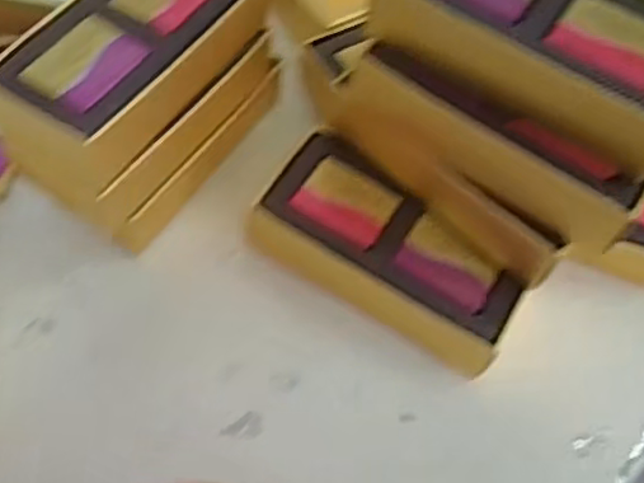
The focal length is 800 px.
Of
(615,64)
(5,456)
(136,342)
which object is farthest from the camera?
(136,342)

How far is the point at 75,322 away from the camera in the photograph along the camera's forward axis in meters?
0.34

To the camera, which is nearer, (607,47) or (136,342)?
(607,47)

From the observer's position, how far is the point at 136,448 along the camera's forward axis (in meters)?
0.32

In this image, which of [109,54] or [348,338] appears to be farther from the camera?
[348,338]

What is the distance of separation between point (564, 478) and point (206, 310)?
159mm

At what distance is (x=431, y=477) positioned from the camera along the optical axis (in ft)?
1.08

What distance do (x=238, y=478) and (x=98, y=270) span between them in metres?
0.11

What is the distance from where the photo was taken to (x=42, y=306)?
0.34 metres

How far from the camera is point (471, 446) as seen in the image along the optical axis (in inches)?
13.27

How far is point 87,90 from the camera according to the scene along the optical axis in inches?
11.24

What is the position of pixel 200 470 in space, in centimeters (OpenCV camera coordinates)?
(-4.9, 8.9, 32.1)

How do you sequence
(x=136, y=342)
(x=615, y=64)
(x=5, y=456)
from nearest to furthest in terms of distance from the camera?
(x=615, y=64) < (x=5, y=456) < (x=136, y=342)

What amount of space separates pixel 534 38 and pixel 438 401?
0.15 meters

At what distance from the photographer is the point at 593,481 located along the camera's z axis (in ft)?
1.09

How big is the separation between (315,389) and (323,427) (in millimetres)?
16

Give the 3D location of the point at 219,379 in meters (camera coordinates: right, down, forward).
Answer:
(-0.044, 0.056, 0.338)

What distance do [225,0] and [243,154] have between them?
94mm

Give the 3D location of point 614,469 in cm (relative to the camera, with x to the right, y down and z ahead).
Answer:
(11.4, 8.9, 33.6)

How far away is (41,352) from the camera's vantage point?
33.1cm

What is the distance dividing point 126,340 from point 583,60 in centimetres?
21.1

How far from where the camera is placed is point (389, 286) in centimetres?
33.5

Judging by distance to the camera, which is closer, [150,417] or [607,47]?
[607,47]
